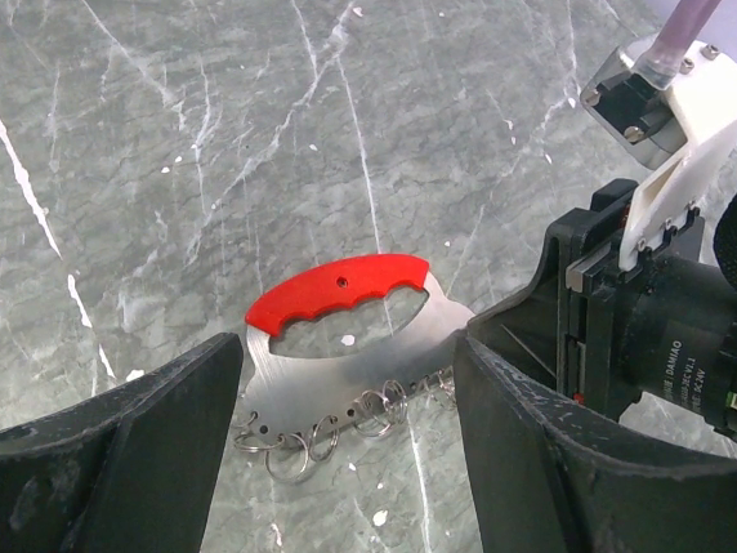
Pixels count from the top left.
depth at the spot at pixel (278, 444):
9.9 inches
depth at the spot at pixel (532, 200):
14.7 inches
depth at the spot at pixel (135, 420):
3.3 inches
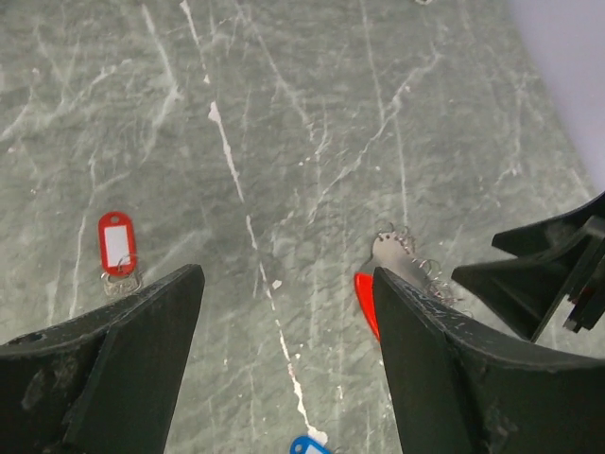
depth at the spot at pixel (112, 112):
11.7 inches
depth at the spot at pixel (194, 178):
12.1 inches
depth at the spot at pixel (15, 235):
9.5 inches
